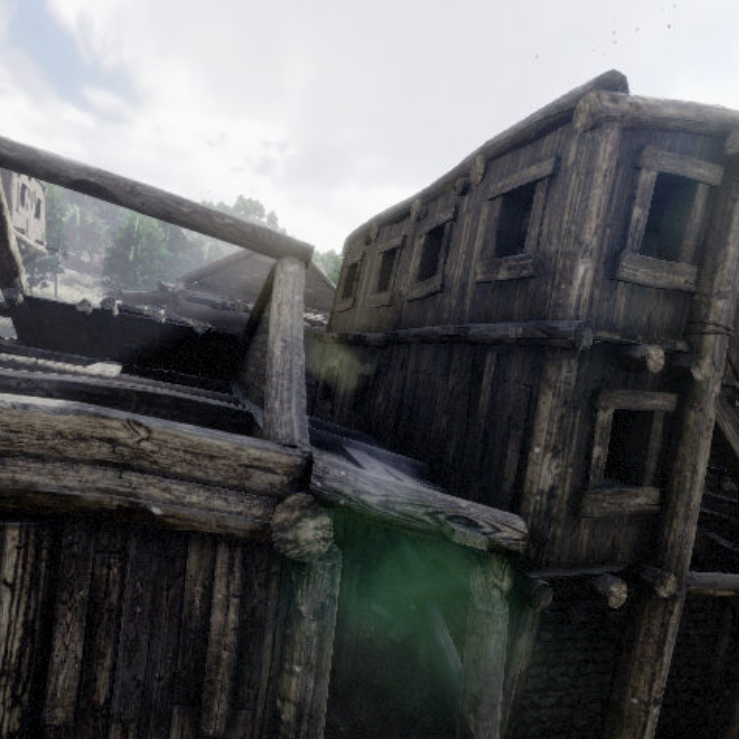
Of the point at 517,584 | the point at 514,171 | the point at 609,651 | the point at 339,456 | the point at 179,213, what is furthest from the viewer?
the point at 609,651

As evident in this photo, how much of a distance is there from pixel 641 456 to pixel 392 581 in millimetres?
4295

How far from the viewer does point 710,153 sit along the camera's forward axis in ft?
21.6

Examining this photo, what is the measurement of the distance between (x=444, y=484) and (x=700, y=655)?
7.47m

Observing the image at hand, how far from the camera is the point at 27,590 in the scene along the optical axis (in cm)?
352

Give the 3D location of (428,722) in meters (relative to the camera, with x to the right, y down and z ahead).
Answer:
(1.13, 6.78, 9.01)

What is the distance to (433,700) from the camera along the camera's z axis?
9.75m

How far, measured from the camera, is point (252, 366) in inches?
354

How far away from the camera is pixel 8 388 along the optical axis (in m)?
5.45

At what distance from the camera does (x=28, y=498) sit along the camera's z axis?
11.7 ft

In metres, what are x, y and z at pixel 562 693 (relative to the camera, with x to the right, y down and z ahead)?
(3.47, 5.85, 8.61)

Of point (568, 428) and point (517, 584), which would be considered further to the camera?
point (568, 428)

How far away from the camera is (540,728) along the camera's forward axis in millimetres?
8438

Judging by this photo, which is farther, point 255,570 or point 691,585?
point 691,585

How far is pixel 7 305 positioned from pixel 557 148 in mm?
10279

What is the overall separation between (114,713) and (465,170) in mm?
8476

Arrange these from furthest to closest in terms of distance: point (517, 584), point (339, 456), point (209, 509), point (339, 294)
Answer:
point (339, 294)
point (339, 456)
point (517, 584)
point (209, 509)

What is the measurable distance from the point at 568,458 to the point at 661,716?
7.97 metres

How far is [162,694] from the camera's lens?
3.92m

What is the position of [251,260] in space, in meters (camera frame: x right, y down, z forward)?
(-5.27, -4.73, 22.39)

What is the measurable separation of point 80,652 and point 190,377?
6.87m

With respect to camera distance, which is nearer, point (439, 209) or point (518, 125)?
point (518, 125)

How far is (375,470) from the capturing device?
19.0 ft
